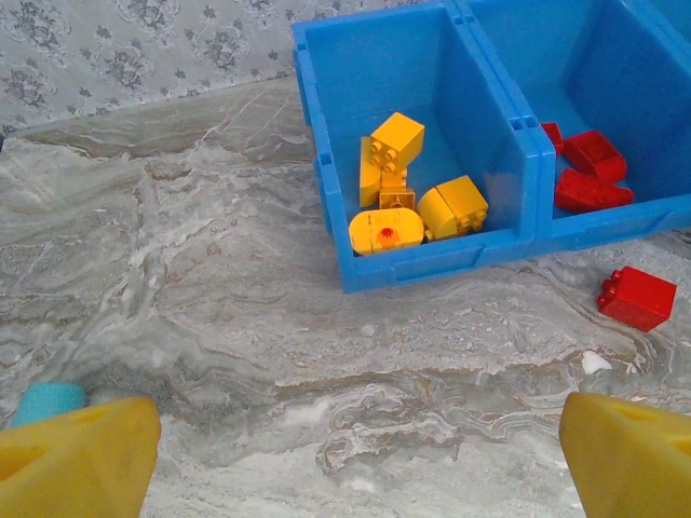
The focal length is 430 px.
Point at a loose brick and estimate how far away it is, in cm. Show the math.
Position in the image: (637, 297)
Endpoints: (627, 324), (646, 273)
Apparent size = sqrt((646 - 627)^2 + (324 - 273)^2) = 54 px
Actual size: about 4.4 cm
Distance from the camera = focal length * actual size / apparent size = 430 * 4.4 / 54 = 35.0 cm
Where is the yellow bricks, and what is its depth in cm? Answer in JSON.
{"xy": [441, 212], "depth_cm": 34.0}
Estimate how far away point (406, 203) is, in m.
0.389
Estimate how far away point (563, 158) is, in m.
0.429
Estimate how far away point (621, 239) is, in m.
0.357
